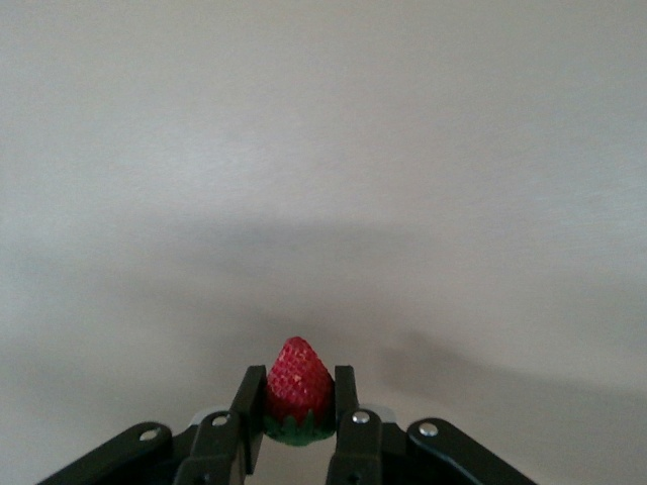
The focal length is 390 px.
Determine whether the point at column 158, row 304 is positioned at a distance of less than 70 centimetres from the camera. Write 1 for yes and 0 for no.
1
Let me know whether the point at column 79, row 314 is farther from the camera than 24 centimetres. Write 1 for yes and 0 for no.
1
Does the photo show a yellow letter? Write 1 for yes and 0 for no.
0
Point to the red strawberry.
column 299, row 390
